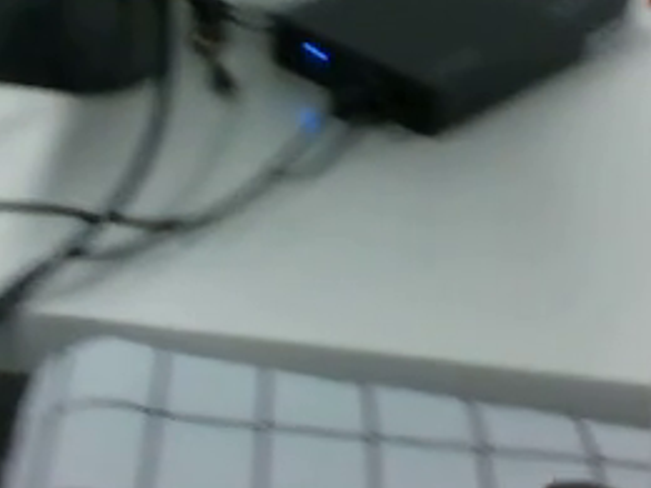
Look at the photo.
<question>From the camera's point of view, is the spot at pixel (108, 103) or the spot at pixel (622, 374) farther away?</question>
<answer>spot at pixel (108, 103)</answer>
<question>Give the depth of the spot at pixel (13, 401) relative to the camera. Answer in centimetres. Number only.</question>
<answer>47.9</answer>
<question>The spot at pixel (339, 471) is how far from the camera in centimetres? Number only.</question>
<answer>43.8</answer>
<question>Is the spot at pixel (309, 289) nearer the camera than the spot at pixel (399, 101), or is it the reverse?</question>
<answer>spot at pixel (309, 289)</answer>
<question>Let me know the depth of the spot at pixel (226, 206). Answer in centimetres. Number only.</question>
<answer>53.0</answer>
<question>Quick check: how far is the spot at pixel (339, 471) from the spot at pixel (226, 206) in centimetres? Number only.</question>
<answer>12.7</answer>
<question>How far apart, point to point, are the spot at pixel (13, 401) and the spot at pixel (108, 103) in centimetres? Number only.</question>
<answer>14.1</answer>
